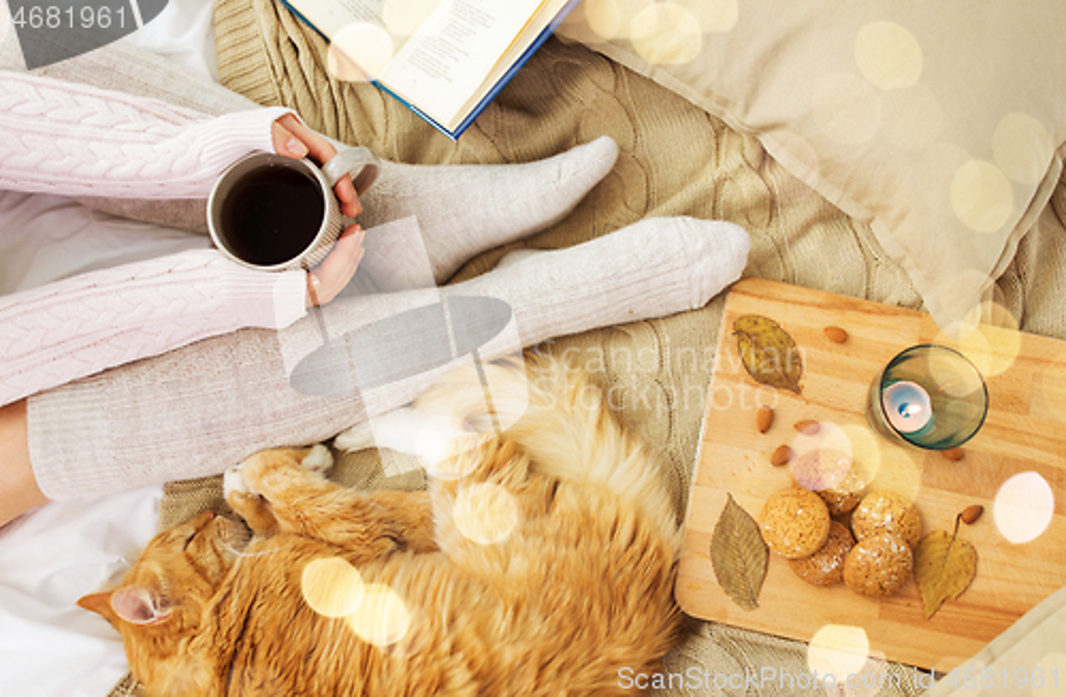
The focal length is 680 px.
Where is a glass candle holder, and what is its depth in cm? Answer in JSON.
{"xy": [928, 399], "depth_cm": 47.5}
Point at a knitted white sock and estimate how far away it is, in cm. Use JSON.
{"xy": [267, 403], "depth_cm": 52.5}
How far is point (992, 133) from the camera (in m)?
0.452
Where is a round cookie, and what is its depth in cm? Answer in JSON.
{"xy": [796, 523], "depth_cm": 46.5}
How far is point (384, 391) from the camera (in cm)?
54.2
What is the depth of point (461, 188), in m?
0.585
